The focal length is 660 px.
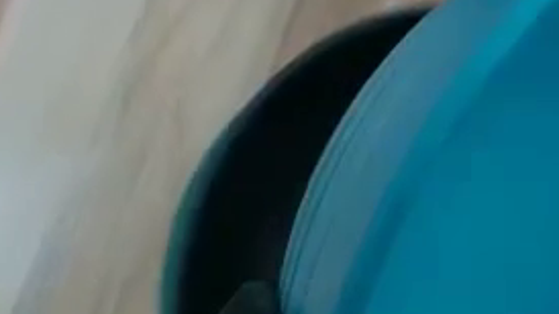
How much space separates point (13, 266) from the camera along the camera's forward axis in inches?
8.69

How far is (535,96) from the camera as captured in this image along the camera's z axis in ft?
0.409

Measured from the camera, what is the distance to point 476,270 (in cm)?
13.1

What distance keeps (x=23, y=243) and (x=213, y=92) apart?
0.089 m

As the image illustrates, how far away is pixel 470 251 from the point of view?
130 millimetres

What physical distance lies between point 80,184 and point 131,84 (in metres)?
0.042

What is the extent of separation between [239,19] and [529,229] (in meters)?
0.158

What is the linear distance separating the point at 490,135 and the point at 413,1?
17.1cm

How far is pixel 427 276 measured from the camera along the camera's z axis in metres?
0.127

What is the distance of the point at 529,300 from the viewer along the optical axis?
0.136 metres

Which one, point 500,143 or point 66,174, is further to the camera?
point 66,174

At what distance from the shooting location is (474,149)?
0.124 meters

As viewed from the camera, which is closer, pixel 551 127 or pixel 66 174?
pixel 551 127

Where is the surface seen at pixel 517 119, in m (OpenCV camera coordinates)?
(0.043, -0.007, 0.125)

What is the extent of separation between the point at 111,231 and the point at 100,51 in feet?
0.219

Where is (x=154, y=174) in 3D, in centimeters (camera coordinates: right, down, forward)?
(-4.6, 0.7, 24.0)

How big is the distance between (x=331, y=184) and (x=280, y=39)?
0.173 meters

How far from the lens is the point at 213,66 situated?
0.254 meters

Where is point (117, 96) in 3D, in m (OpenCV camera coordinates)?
(-0.060, -0.022, 0.242)

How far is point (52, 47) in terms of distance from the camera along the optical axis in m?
0.238
